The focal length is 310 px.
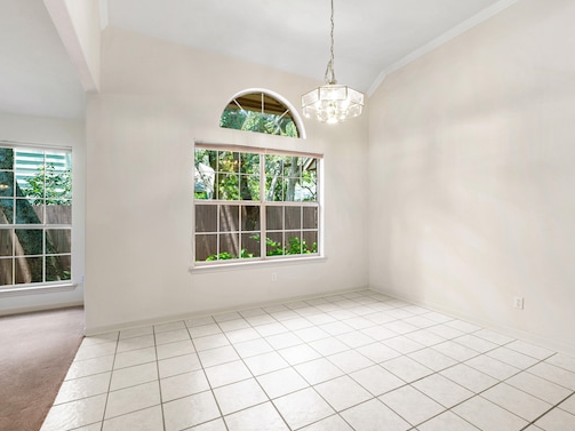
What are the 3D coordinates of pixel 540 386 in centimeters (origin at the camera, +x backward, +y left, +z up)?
(-216, -182, -123)

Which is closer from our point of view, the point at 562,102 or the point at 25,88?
the point at 562,102

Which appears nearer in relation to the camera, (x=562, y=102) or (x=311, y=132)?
(x=562, y=102)

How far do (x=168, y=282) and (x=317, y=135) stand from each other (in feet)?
8.93

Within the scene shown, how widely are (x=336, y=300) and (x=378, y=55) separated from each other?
340 cm

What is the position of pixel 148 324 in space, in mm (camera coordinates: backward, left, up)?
(-3547, 1511, -1184)

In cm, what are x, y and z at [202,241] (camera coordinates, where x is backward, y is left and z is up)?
(-398, 104, -32)

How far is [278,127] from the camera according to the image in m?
4.31

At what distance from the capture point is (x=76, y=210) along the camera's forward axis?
4674 millimetres

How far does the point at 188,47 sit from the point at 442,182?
11.2 feet

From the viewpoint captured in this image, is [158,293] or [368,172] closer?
[158,293]

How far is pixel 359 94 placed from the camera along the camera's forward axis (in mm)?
2584

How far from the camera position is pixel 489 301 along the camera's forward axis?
10.4ft

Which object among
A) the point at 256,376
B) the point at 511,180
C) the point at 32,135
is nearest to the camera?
the point at 256,376

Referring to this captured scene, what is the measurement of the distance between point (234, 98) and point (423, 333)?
11.6 ft

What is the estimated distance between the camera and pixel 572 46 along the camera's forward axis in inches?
97.3

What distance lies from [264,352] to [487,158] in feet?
9.71

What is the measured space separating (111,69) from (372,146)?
3493mm

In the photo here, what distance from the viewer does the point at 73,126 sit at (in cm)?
458

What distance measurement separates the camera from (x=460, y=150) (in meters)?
3.41

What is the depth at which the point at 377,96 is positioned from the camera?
15.1ft

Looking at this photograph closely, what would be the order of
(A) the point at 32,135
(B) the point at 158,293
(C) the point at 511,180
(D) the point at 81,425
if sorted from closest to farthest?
(D) the point at 81,425 < (C) the point at 511,180 < (B) the point at 158,293 < (A) the point at 32,135

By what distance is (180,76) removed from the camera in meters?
3.65
